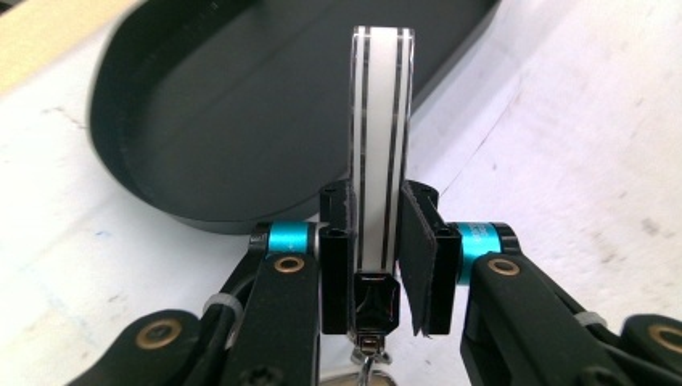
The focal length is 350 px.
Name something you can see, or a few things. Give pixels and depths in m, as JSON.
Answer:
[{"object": "white flat key fob", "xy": [383, 151], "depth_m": 0.092}]

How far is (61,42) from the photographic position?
237 mm

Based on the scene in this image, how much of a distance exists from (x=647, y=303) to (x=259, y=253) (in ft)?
0.67

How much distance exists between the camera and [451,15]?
0.24m

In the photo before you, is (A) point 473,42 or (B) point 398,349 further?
(A) point 473,42

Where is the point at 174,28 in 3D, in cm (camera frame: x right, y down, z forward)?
(-10.2, -10.2, 21.5)

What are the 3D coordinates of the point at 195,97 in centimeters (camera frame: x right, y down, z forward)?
(-8.7, -5.7, 20.9)

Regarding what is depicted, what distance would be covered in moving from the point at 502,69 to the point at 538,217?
4.00 inches

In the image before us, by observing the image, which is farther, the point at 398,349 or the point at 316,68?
the point at 316,68

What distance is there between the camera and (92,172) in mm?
193

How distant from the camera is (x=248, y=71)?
21.7cm

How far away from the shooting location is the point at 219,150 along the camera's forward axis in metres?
0.20

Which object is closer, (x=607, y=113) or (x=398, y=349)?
(x=398, y=349)

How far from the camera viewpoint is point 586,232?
189 mm

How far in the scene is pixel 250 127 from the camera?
0.20m

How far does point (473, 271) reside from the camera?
73 millimetres

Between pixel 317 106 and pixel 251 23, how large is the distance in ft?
0.26

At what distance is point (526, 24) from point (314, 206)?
0.20 metres
